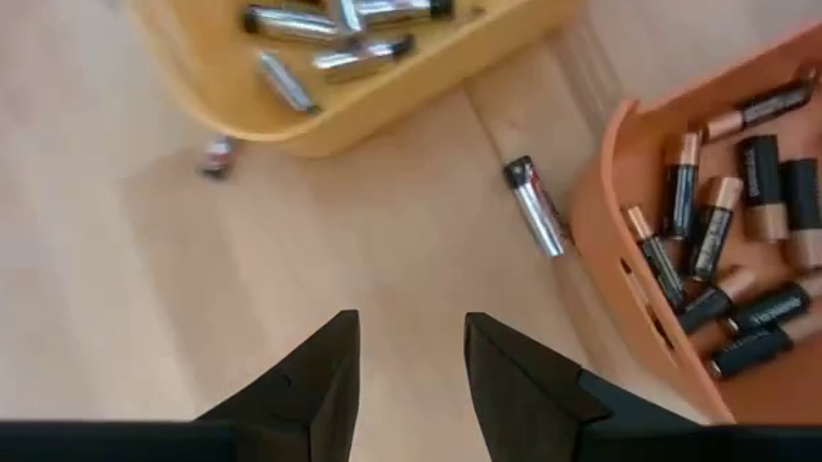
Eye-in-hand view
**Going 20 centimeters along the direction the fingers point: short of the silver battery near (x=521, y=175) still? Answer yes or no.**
no

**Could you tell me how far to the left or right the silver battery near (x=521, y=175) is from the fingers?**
5.9 centimeters to the right

